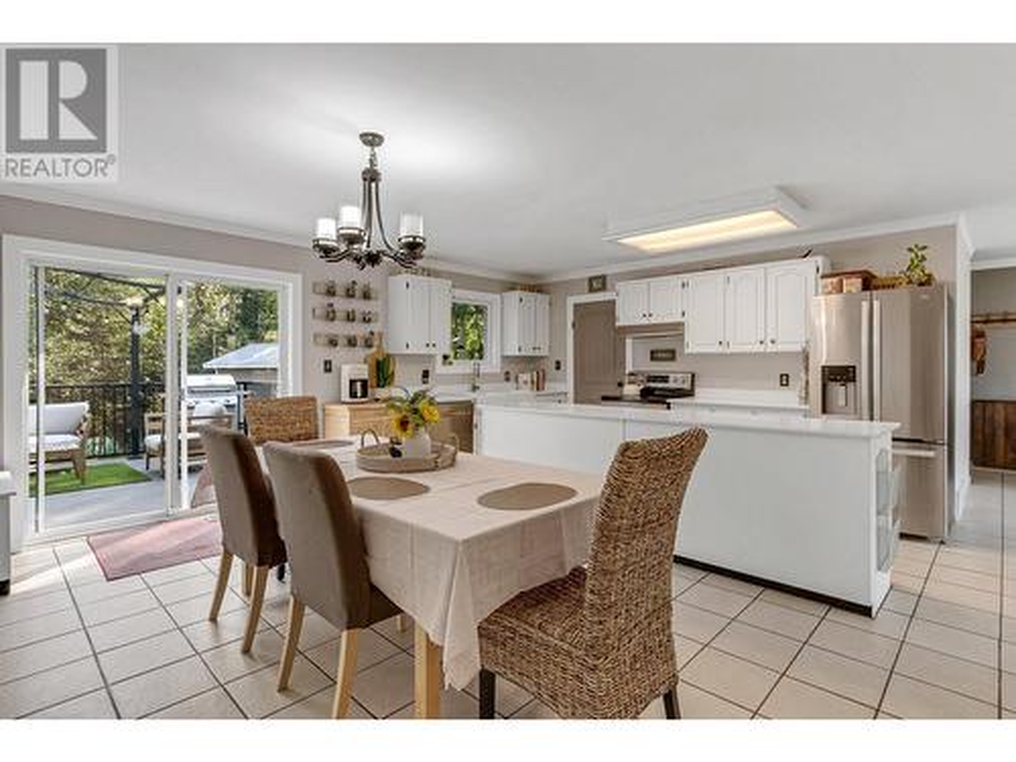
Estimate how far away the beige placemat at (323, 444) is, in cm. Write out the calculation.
Opposite edges: (292, 443), (354, 444)
Real span ≈ 35.0 cm
Span in the image = √((354 - 292)² + (444 - 443)²) = 62 px
Focal length ≈ 540 px
Distance from the camera = focal length × real span / span in the image = 540 × 35.0 / 62 = 304.8 cm
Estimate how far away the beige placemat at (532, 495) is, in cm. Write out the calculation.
Opposite edges: (477, 500), (576, 492)
Real span ≈ 35.7 cm
Span in the image = √((576 - 477)² + (500 - 492)²) = 99 px
Distance from the camera = focal length × real span / span in the image = 540 × 35.7 / 99 = 194.7 cm
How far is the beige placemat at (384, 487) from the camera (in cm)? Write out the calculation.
Opposite edges: (348, 488), (429, 488)
Real span ≈ 30.5 cm
Span in the image = 429 - 348 = 81 px
Distance from the camera = focal length × real span / span in the image = 540 × 30.5 / 81 = 203.3 cm
